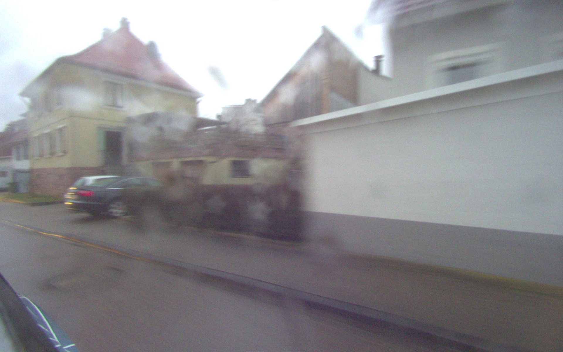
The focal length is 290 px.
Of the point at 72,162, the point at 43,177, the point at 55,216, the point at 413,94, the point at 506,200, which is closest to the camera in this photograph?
the point at 506,200

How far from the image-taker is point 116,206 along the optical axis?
995cm

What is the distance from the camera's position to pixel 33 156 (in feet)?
72.3

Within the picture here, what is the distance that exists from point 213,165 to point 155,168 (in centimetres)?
526

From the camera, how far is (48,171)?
777 inches

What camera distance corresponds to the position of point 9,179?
3017 centimetres

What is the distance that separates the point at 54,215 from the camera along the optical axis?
35.5 ft

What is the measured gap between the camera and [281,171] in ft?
53.1

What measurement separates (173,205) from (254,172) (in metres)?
6.95

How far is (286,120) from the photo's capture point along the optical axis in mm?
22601

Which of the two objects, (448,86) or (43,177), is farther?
(43,177)

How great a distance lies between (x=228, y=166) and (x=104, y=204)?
16.9ft

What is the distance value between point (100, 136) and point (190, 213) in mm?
13739

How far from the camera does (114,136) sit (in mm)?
18552

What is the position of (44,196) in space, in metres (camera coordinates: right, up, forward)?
(-13.96, -1.27, 17.58)

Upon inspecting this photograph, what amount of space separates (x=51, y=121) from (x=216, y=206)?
1835 cm

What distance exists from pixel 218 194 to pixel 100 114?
14.8 metres

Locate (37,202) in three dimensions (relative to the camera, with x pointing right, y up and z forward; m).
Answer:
(-12.49, -1.41, 15.29)

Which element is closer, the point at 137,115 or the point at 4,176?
the point at 137,115

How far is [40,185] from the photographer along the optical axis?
21.1 m

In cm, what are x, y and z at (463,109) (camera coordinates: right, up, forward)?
(242, 82, 380)

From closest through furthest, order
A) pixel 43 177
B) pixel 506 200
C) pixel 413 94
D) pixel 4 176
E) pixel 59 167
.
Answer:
pixel 506 200 < pixel 413 94 < pixel 59 167 < pixel 43 177 < pixel 4 176

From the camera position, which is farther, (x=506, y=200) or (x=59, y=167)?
(x=59, y=167)
